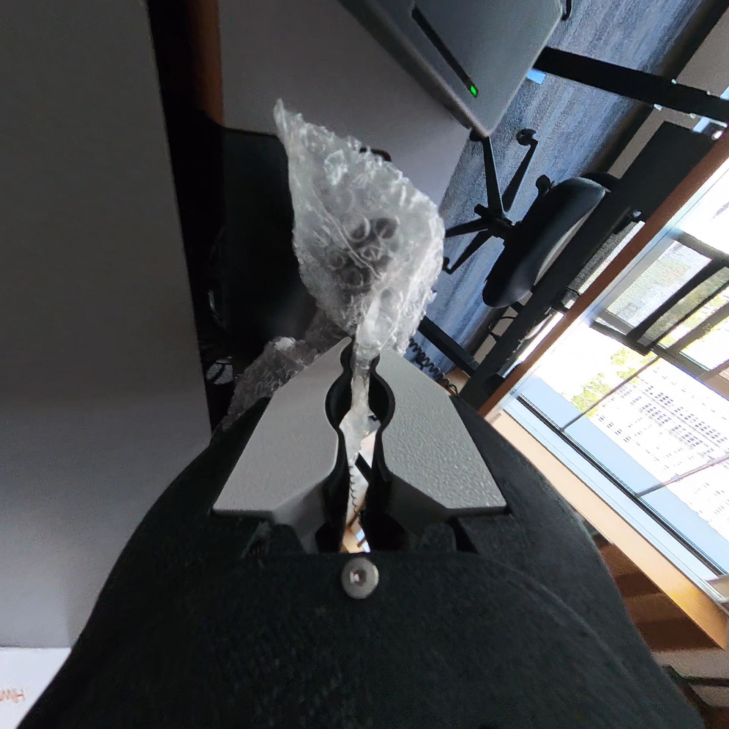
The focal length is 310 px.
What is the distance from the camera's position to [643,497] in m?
2.823

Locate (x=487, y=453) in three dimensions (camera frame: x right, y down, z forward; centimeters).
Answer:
(3.1, 2.2, 7.7)

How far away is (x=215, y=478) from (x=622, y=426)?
3.675m

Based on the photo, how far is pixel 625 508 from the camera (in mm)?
2757

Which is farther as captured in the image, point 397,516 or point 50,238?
point 50,238

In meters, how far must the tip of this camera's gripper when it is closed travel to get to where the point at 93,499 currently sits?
0.220

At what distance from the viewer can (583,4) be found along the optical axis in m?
1.074

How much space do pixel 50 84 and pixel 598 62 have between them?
1.267 metres

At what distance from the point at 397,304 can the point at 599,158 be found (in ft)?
9.175

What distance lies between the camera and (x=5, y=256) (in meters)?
0.102

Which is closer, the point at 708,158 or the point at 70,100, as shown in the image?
the point at 70,100

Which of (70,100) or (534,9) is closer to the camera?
(70,100)

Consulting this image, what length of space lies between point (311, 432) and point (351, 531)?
2599 mm

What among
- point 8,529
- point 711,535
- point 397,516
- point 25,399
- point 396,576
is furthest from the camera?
point 711,535

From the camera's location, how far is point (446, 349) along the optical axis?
152.8 centimetres

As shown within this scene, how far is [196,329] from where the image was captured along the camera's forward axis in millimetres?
169

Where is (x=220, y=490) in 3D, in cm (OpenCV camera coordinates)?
(-3.2, 2.8, 6.8)

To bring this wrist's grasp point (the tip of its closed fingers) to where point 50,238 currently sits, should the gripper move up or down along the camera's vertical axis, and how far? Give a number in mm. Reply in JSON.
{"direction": "up", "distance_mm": 31}

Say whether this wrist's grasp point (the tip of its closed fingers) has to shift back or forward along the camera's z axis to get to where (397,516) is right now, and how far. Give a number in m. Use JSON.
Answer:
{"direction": "back", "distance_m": 0.080}

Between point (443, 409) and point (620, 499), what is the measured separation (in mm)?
3794

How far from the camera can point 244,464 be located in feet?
0.243

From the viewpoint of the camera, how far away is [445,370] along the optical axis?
3210 mm

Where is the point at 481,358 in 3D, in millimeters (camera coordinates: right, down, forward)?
(1288, -65, 3374)

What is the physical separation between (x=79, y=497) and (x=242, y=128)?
0.788 ft

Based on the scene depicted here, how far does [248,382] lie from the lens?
170mm

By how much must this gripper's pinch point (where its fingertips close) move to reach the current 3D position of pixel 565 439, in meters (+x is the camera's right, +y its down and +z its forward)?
(2.071, 0.784, 2.989)

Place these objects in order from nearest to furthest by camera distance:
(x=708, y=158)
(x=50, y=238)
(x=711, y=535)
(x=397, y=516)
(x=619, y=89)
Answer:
(x=397, y=516) → (x=50, y=238) → (x=708, y=158) → (x=619, y=89) → (x=711, y=535)
